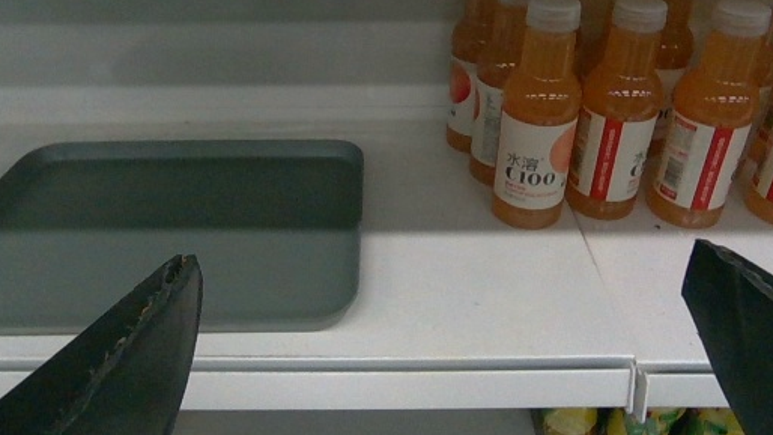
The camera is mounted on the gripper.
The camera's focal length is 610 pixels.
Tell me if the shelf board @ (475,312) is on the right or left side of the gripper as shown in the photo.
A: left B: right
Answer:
B: right
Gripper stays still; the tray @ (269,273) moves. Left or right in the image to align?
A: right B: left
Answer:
A: right
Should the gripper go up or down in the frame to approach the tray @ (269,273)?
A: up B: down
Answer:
B: down
